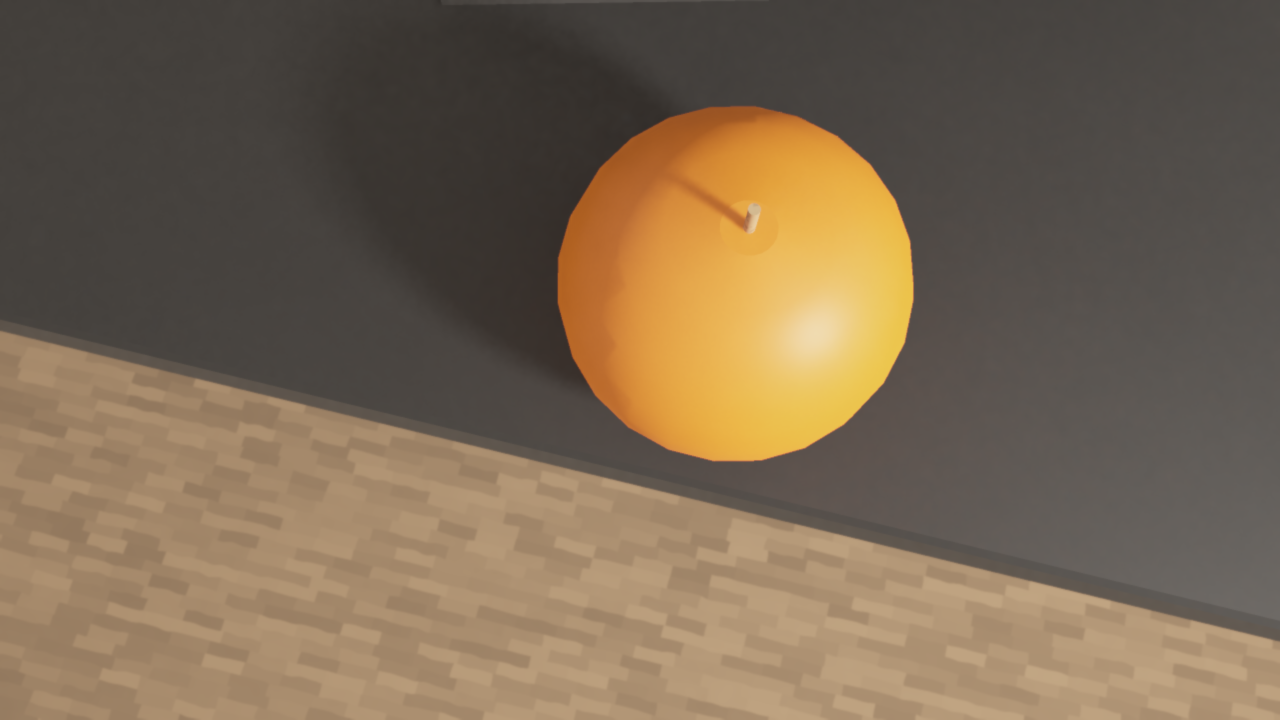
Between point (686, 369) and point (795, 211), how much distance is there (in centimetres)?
4.0

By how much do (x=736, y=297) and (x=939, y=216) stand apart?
0.362 ft

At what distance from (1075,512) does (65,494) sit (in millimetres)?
1230

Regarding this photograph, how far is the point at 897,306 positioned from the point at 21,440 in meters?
1.280

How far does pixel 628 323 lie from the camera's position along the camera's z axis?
22.5cm

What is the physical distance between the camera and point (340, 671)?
1184 mm

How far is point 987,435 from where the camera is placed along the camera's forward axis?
28.8 cm

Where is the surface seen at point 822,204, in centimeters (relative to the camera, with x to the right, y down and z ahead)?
(3.8, -3.2, 22.3)

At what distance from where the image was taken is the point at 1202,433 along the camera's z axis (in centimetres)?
28.8

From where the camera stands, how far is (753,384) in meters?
0.223

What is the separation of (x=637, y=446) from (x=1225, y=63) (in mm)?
207

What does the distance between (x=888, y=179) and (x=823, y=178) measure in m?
0.086

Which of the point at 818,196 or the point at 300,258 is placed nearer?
the point at 818,196

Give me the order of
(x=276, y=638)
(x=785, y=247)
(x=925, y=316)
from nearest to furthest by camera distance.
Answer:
(x=785, y=247)
(x=925, y=316)
(x=276, y=638)

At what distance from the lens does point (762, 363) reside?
0.722 ft

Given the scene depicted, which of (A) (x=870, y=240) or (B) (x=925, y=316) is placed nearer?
(A) (x=870, y=240)

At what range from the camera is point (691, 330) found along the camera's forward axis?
22.0 cm

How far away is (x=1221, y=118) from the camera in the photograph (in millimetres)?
310

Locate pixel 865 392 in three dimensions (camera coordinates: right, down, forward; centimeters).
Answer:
(5.1, 0.7, 23.9)

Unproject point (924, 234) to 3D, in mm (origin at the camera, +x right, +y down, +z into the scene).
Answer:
(80, -35, 301)

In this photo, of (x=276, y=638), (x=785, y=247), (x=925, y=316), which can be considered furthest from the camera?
(x=276, y=638)

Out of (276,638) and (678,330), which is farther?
(276,638)

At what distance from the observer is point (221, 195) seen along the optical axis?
0.996ft
